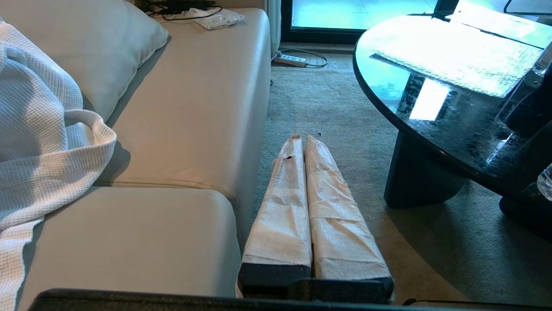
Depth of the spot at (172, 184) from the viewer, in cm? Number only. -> 42.6
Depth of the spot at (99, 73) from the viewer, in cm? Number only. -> 49.0
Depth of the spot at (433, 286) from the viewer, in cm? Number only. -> 74.0
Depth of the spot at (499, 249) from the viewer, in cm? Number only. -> 81.4
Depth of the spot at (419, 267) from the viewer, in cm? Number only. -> 77.5
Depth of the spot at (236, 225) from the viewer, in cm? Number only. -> 48.1
